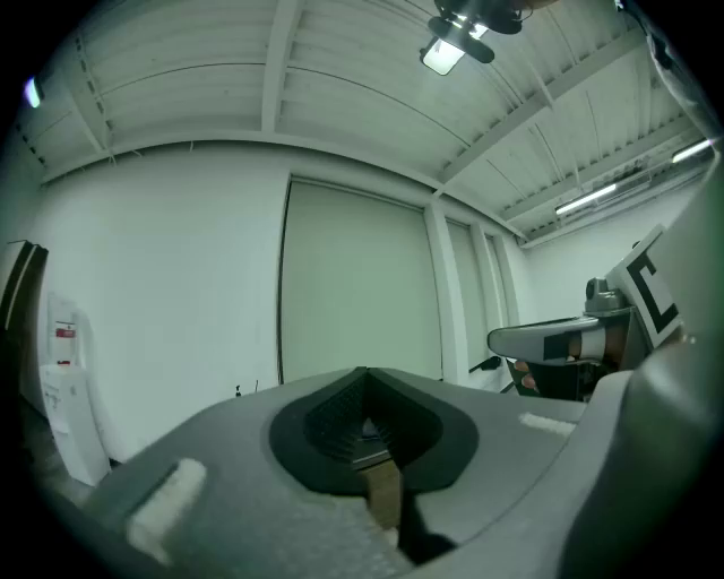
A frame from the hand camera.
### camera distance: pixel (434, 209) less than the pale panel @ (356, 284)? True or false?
false

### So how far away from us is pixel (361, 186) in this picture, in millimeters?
Pixel (361, 186) sits about 1504 mm away.

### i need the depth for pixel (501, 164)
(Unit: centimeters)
That's 138.5 cm.

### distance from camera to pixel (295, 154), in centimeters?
117.5 cm, roughly.

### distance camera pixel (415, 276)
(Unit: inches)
Approximately 63.8 in.

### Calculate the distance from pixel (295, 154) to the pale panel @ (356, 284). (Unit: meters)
Around 1.238 m.

